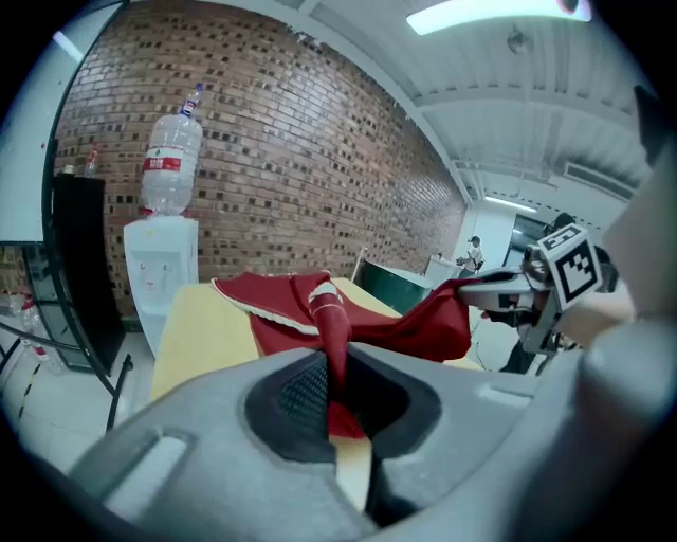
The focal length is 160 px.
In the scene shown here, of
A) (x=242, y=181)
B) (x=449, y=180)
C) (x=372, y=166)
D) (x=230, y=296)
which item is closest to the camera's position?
(x=230, y=296)

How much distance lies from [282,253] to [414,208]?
188.6 centimetres

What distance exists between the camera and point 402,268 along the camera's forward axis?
8.070ft

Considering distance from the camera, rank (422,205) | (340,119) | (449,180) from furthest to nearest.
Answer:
(449,180), (422,205), (340,119)

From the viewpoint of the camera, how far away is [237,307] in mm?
340

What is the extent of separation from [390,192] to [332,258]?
1025 mm

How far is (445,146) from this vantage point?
7.382 feet

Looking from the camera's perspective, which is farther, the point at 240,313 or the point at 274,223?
the point at 274,223

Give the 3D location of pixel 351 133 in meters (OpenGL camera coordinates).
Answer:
(0.113, 1.152, -1.139)

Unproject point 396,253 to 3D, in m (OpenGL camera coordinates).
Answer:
(0.814, 0.195, -2.178)

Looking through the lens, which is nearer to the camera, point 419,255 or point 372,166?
point 372,166

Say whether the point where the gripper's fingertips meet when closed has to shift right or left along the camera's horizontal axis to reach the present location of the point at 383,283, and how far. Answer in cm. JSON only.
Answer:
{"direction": "right", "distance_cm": 45.6}

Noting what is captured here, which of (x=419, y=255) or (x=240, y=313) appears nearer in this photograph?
(x=240, y=313)

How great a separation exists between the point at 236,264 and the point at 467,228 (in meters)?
5.359

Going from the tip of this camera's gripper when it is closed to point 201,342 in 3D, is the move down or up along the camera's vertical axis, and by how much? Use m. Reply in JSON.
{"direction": "down", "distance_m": 0.080}

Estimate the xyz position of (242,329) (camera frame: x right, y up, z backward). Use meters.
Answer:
(-0.193, -0.126, -0.282)

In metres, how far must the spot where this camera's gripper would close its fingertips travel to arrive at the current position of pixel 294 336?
0.219

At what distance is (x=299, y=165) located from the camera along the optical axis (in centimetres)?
102.8

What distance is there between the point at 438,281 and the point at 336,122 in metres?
3.159

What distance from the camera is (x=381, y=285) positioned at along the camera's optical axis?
1.627 metres

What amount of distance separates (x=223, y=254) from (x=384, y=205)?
1.618 metres

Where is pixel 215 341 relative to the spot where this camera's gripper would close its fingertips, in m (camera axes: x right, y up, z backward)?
(-0.231, -0.081, -0.121)

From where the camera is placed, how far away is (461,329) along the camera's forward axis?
0.557ft

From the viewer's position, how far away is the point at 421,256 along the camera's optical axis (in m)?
2.763

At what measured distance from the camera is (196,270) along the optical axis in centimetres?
75.5

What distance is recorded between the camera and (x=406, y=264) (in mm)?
2504

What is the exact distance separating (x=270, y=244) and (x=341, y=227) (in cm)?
65.6
